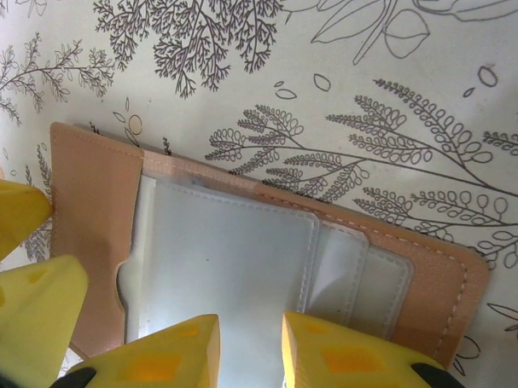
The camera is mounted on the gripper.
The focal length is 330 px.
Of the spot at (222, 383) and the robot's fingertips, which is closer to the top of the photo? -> the robot's fingertips
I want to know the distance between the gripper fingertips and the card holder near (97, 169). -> 8.9 centimetres
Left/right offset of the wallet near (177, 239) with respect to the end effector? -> 2.5 centimetres to the left
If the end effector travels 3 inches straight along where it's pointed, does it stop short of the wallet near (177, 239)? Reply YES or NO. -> NO
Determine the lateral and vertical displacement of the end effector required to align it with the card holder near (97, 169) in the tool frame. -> 6.1 centimetres to the left / 2.7 centimetres up
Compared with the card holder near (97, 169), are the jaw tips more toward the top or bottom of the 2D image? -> bottom
